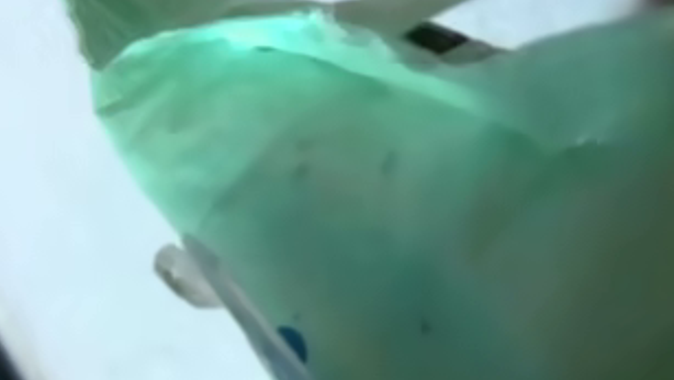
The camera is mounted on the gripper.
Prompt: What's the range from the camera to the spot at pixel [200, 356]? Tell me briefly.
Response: Approximately 37.3 cm.

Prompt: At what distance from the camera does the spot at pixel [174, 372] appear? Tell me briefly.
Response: Depth: 37.3 cm.

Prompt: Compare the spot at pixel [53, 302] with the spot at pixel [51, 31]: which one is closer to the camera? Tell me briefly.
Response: The spot at pixel [51, 31] is nearer.

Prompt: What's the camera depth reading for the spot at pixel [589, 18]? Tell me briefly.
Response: Roughly 32.4 cm.

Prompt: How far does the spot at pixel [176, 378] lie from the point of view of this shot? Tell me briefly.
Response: 37.6 cm or so.

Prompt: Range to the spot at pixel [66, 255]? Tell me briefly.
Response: It's 32.9 cm away.

